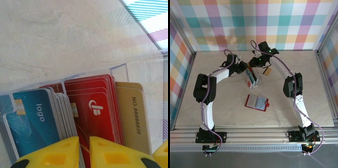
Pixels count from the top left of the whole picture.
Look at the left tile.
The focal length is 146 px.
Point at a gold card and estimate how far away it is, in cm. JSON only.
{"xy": [133, 110], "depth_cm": 8.9}
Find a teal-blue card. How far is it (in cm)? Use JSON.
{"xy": [33, 122], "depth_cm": 9.5}
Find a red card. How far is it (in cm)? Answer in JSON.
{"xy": [96, 99], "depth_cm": 9.3}
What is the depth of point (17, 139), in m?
0.105
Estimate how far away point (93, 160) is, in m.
0.065
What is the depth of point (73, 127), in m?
0.096
